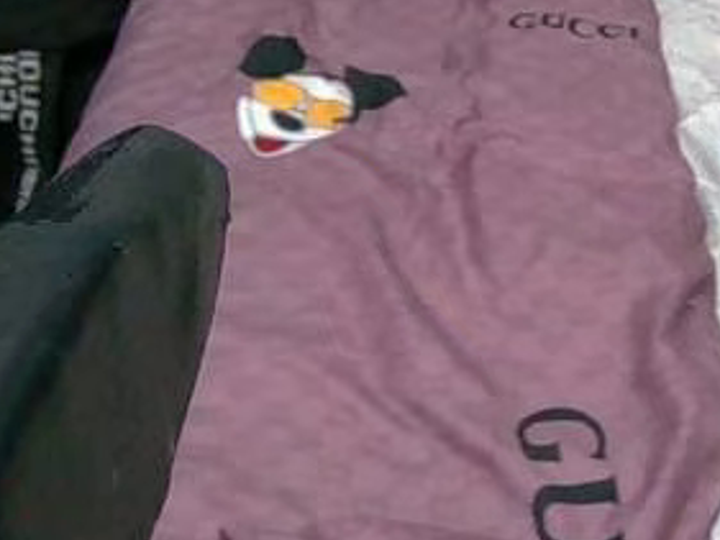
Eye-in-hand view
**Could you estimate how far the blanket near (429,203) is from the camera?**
64.1 centimetres

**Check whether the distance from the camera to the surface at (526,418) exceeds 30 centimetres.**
yes

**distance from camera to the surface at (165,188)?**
8.5 centimetres

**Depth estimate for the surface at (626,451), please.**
49.0 centimetres

